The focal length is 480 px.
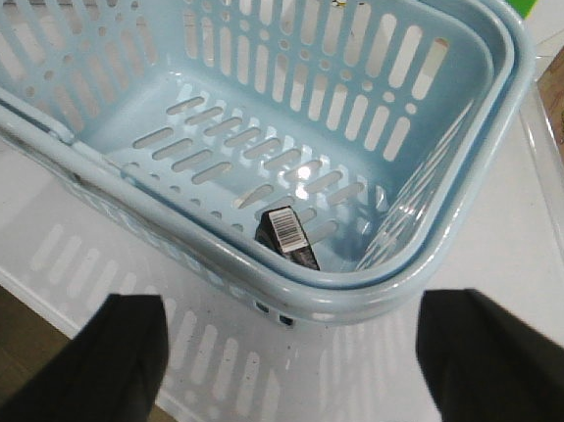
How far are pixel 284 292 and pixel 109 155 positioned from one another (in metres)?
0.29

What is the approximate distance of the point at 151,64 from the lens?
1.474 feet

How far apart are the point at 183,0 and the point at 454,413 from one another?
40.6 cm

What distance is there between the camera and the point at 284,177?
43.2cm

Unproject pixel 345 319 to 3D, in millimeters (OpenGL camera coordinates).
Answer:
(26, -44, -198)

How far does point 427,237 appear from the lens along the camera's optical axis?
21.1cm

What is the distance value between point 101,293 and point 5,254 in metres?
0.09

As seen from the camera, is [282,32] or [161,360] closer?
[161,360]

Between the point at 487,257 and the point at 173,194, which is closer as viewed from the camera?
the point at 173,194

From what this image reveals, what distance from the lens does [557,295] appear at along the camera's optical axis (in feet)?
1.33

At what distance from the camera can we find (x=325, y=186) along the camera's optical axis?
0.43 m

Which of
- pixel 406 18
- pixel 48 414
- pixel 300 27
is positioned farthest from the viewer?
pixel 300 27

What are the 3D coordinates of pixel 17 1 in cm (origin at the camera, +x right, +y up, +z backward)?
(-17.1, 13.5, -31.1)

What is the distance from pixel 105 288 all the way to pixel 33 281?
5.5 cm

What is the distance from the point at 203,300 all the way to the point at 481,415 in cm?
32.1

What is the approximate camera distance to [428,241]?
21.0cm

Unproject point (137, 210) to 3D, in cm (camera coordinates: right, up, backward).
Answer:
(-6.2, 0.0, -21.0)

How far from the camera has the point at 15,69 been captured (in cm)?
34.3

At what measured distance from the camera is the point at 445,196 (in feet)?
0.73

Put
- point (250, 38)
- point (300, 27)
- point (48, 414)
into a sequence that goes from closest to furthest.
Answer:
point (48, 414), point (300, 27), point (250, 38)

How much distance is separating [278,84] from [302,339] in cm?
21.8

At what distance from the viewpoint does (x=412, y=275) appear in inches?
7.91

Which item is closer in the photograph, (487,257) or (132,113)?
(487,257)
